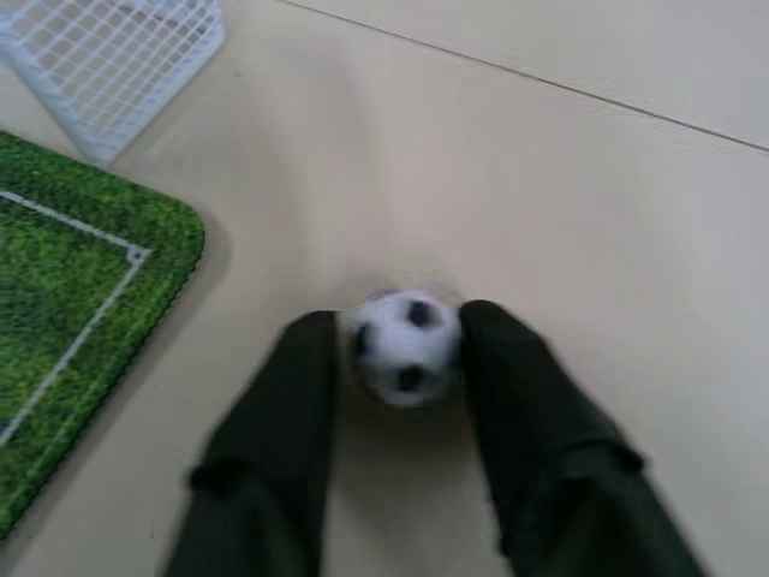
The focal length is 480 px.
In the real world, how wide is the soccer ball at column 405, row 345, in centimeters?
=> approx. 2.1 cm
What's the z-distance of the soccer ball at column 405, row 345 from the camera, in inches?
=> approx. 3.3 in
